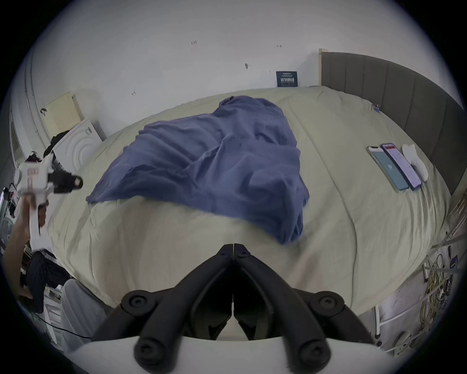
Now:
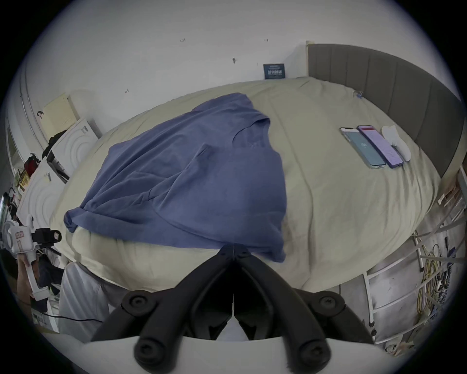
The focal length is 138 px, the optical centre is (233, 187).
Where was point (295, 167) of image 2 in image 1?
[335, 193]
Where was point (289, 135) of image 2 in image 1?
[322, 153]
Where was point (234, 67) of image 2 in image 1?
[246, 73]
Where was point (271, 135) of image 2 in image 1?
[303, 152]
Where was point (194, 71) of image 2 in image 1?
[205, 76]
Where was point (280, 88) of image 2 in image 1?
[298, 98]
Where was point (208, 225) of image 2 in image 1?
hidden
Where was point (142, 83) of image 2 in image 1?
[151, 85]
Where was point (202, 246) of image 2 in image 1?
hidden
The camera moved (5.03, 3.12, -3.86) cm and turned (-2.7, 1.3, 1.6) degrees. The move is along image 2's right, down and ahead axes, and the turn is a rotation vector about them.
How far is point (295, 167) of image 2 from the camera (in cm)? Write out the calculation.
In image 1: (335, 193)
Lens distortion: too large to triangulate
Estimated depth ≈ 22.4 cm
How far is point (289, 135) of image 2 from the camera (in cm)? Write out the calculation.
In image 1: (322, 153)
Lens distortion: too large to triangulate
Estimated depth ≈ 28.4 cm
